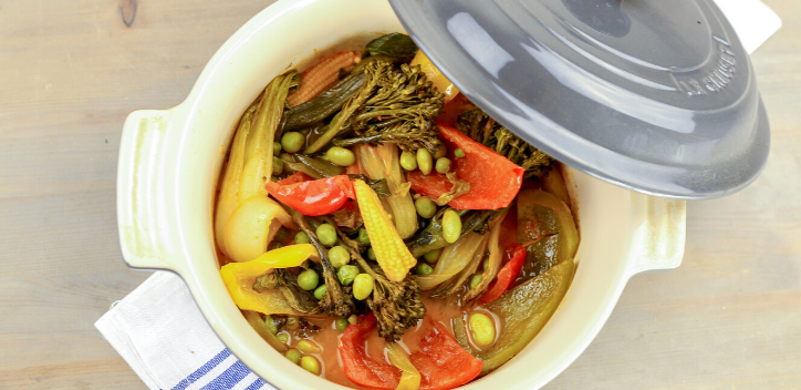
* **the green pepper piece at column 526, row 312 estimated length:** 7.0cm
* **the casserole dish handle at column 148, row 191 longest visible dimension:** 6.2cm
* **the casserole dish handle at column 148, row 191–the red pepper strip at column 475, row 172 distance:** 14.6cm
* **the green pepper piece at column 526, row 312-the casserole dish handle at column 148, row 191 closer to camera:** The casserole dish handle
